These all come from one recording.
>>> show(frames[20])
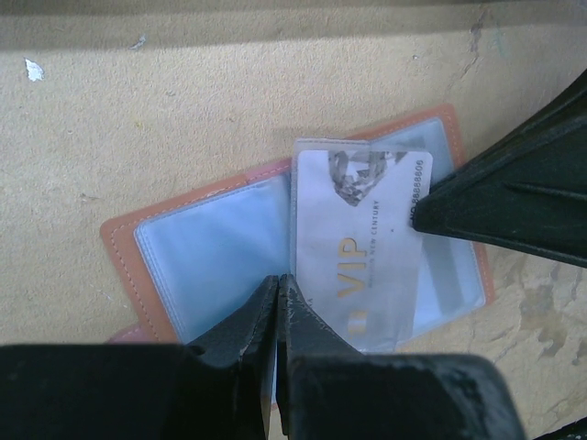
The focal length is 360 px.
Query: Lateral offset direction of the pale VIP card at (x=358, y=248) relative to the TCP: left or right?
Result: Confirmed: right.
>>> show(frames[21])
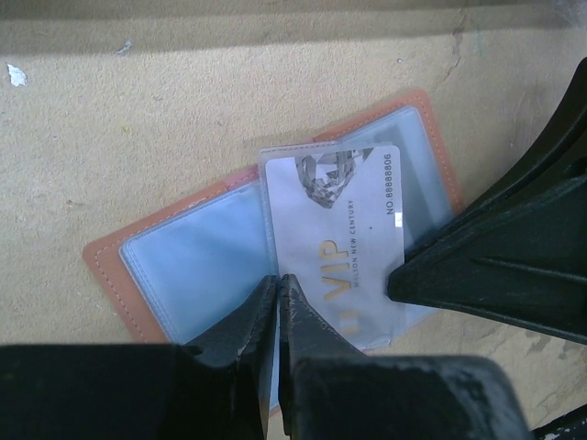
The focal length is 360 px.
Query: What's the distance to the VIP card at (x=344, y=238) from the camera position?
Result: Its depth is about 0.154 m.
